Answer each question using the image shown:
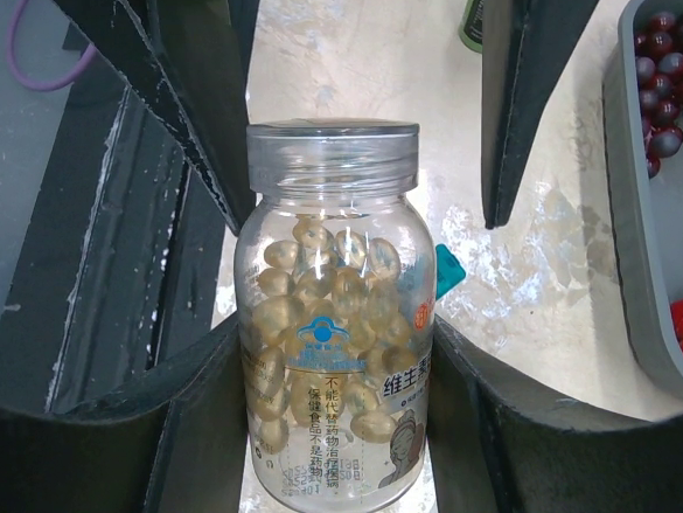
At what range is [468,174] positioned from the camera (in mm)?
380

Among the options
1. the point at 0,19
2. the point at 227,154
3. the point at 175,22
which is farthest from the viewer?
the point at 0,19

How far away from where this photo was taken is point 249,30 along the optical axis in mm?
428

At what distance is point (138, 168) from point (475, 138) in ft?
0.924

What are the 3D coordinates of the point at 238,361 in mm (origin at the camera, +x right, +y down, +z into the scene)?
(-26, 26, 114)

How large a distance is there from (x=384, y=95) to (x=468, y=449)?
1.193ft

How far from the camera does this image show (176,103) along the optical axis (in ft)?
0.372

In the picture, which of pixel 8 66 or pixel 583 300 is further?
pixel 8 66

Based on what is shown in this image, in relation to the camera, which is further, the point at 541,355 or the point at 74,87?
the point at 74,87

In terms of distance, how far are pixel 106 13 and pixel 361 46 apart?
0.361 m

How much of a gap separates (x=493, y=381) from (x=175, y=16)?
0.109 metres

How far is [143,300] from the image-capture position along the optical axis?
33.9 centimetres

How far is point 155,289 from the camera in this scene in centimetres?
34.3

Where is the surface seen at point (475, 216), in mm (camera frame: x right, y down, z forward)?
(107, -32, 368)

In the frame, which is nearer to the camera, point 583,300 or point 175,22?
point 175,22

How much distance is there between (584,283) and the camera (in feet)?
1.147

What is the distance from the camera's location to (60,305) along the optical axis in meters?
0.334

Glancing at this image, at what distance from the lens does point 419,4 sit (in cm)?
44.0

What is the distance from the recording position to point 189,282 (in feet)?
1.148

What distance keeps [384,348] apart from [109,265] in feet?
1.007

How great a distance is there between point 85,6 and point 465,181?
32.1 cm

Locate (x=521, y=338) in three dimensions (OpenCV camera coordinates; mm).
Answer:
(132, 60, 336)

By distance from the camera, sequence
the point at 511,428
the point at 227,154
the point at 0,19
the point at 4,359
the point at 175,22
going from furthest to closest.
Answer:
1. the point at 0,19
2. the point at 4,359
3. the point at 227,154
4. the point at 175,22
5. the point at 511,428
